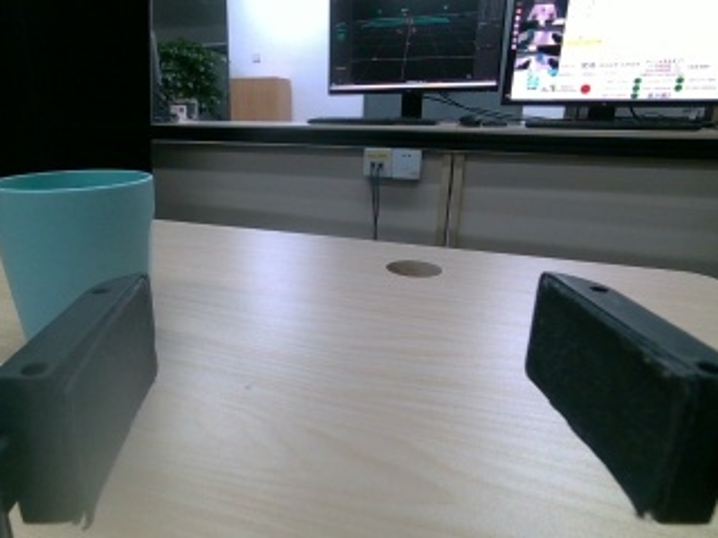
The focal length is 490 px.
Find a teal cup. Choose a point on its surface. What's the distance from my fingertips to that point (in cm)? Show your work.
Where the fingertips would meet: pixel (338, 296), depth ~ 11.2 cm
Teal cup: pixel (70, 216), depth ~ 23.3 cm
Ahead = object depth - fingertip depth = 23.3 - 11.2 = 12.1 cm
Right of the fingertips ~ -11.9 cm
Down from the fingertips ~ -3.2 cm
Straight-line distance = sqrt(ahead**2 + right**2 + down**2) = sqrt(12.1**2 + (-11.9)**2 + (-3.2)**2) = 17.3 cm
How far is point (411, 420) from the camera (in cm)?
22.4
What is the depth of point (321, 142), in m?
1.394
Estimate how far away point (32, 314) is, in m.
0.256
